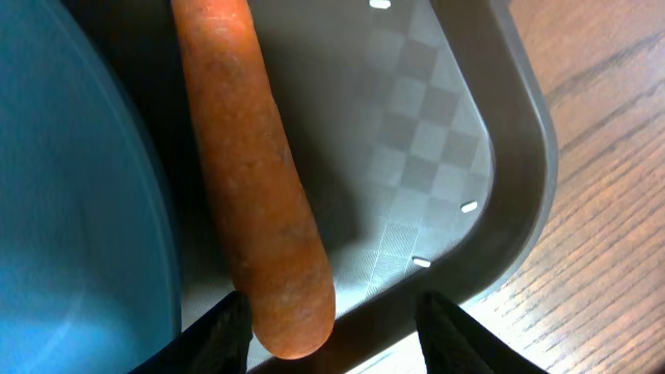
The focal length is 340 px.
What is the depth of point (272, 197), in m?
0.090
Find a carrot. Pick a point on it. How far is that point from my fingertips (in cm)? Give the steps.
Where the fingertips would meet: pixel (331, 307), depth: about 9.5 cm
Carrot: pixel (262, 212), depth: about 9.0 cm
Ahead = object depth - fingertip depth = 9.0 - 9.5 = -0.5 cm
Right of the fingertips: about -1.8 cm
Down from the fingertips: about -2.7 cm
Straight-line distance = sqrt(ahead^2 + right^2 + down^2) = sqrt((-0.5)^2 + (-1.8)^2 + (-2.7)^2) = 3.3 cm
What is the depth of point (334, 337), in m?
0.124
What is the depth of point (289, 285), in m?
0.091
